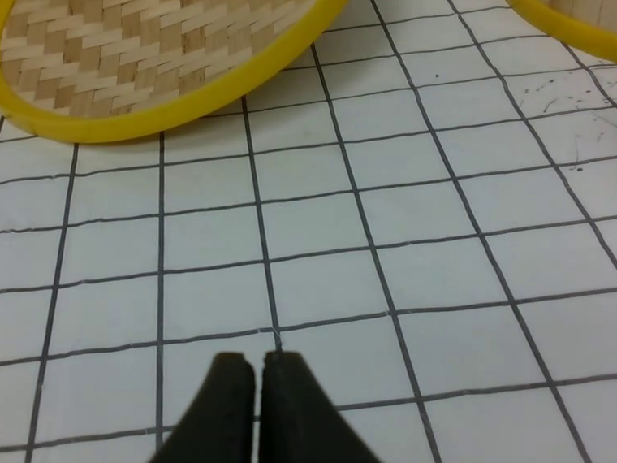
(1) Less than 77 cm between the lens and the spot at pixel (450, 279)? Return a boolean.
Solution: true
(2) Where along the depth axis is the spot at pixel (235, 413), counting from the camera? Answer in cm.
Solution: about 9.3 cm
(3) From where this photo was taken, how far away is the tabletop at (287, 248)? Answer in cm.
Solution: about 32.9 cm
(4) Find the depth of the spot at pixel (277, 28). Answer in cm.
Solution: about 39.4 cm
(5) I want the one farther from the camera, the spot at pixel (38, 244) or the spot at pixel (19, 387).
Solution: the spot at pixel (38, 244)
